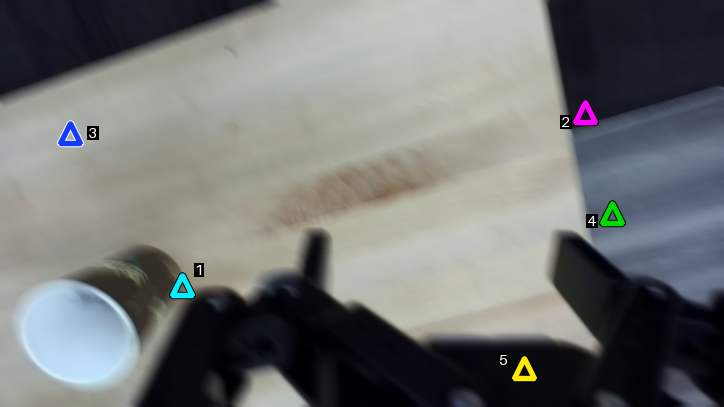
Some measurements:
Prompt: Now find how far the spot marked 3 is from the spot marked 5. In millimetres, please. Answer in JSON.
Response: {"value_mm": 438}

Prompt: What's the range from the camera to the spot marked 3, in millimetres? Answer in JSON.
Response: {"value_mm": 384}

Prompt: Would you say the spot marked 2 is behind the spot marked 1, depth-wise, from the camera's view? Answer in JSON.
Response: {"value": true}

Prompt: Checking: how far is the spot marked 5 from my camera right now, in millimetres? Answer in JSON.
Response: {"value_mm": 88}

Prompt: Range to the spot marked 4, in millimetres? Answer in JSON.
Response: {"value_mm": 1301}

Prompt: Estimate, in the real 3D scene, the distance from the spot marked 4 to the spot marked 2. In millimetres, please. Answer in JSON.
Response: {"value_mm": 337}

